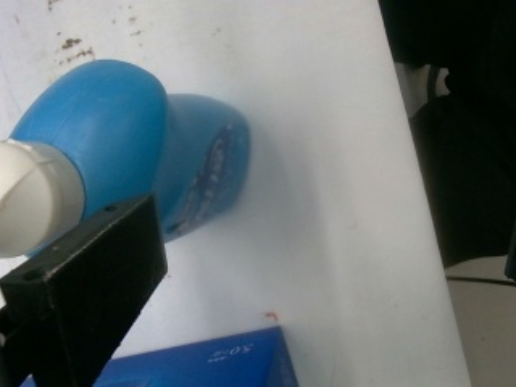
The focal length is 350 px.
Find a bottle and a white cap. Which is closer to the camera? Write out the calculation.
Bottle: pixel (113, 141), depth ≈ 11.6 cm
White cap: pixel (21, 186), depth ≈ 9.1 cm
Depths: 9.1 < 11.6
Answer: white cap
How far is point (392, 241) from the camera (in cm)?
27.5
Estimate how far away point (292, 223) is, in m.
0.279
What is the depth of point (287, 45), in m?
0.264
